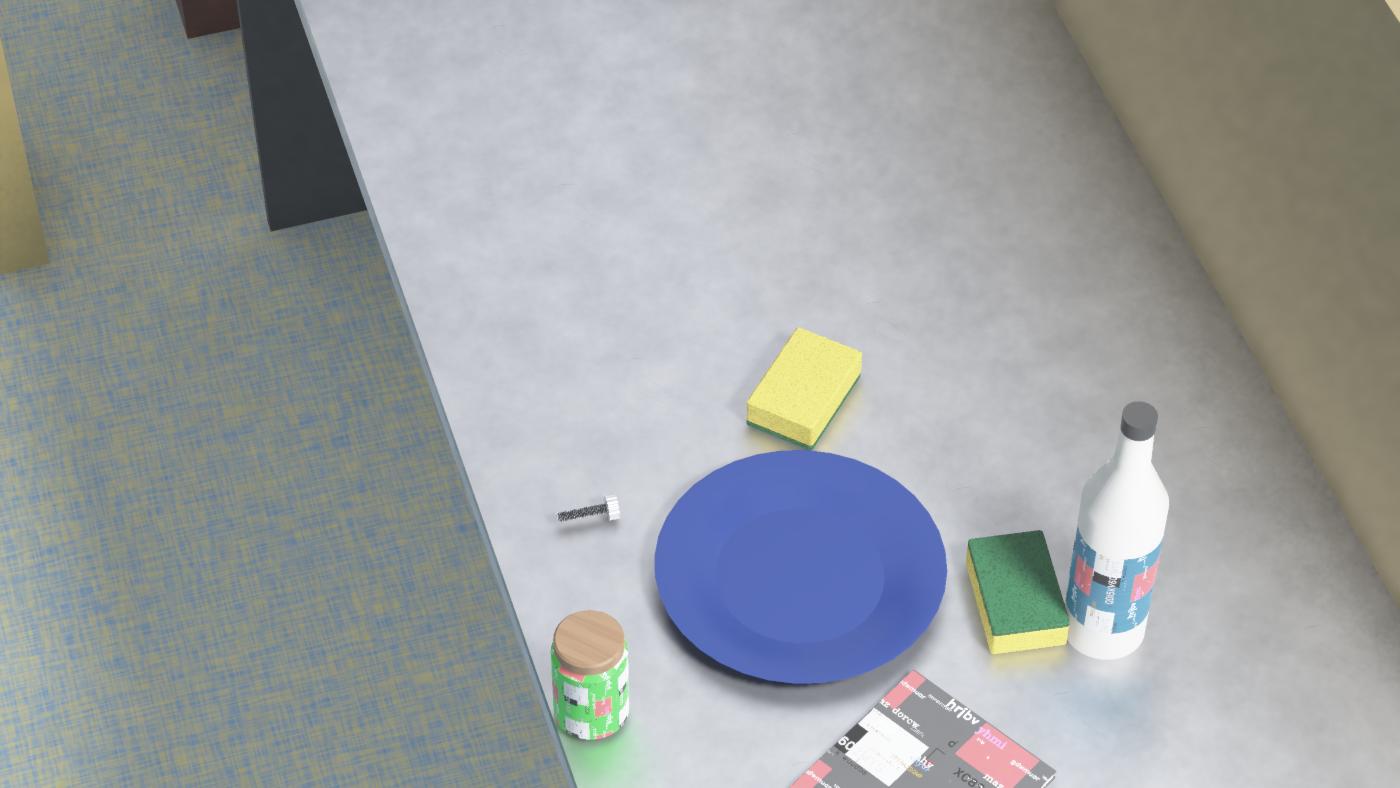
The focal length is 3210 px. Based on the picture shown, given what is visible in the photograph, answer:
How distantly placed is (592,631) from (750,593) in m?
0.216

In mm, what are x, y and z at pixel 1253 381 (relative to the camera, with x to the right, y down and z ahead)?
(539, -12, 3131)

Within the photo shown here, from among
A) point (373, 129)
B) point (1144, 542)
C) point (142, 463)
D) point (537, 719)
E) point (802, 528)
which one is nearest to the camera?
point (1144, 542)

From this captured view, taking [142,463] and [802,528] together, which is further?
[142,463]

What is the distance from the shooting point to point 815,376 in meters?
3.085

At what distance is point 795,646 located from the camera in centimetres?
291.5

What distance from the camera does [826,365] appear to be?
309.4 centimetres

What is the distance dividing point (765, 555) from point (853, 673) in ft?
0.543

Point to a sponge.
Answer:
[804, 388]

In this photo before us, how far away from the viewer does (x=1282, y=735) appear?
286.3 centimetres

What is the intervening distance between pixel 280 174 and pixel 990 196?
130.3cm

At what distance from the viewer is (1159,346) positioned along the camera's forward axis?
3.160 m

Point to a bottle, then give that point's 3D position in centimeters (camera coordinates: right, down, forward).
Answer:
(1118, 544), at (36.3, 13.1, 278.6)

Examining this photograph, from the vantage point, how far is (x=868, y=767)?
9.271 feet

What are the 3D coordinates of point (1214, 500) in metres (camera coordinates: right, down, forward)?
(0.486, 0.101, 3.035)

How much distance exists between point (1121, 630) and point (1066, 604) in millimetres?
57

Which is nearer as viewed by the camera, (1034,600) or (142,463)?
(1034,600)

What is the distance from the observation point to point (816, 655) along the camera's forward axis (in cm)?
290.4

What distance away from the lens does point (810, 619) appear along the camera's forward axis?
2.937 metres
